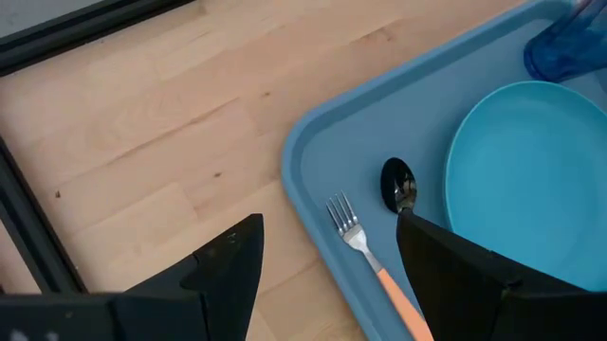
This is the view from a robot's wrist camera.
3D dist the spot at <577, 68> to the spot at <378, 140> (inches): 10.1
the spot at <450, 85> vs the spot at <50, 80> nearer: spot at <50, 80>
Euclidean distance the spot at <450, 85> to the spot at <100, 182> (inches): 15.1
